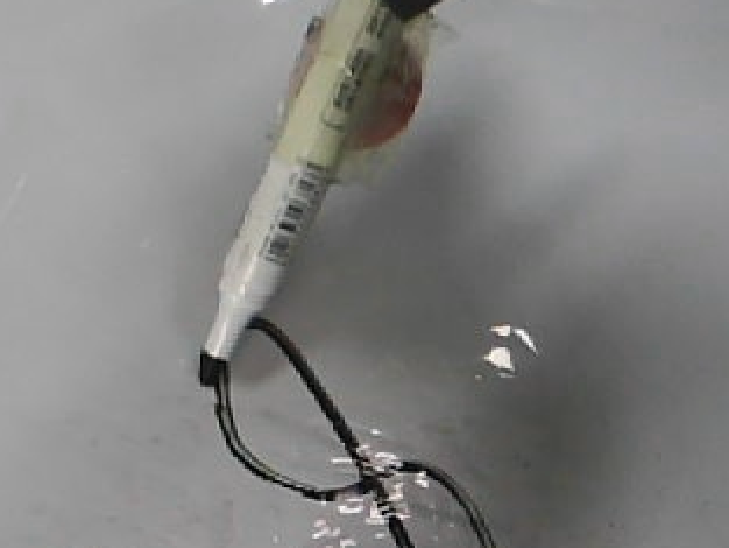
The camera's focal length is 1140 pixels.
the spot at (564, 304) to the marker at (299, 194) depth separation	0.078 metres
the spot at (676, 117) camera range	0.418 metres
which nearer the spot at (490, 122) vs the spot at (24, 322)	the spot at (24, 322)
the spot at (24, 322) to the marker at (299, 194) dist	0.069 metres
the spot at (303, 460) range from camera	0.268 metres
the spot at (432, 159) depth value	0.344 metres
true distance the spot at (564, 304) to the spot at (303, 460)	0.110 metres
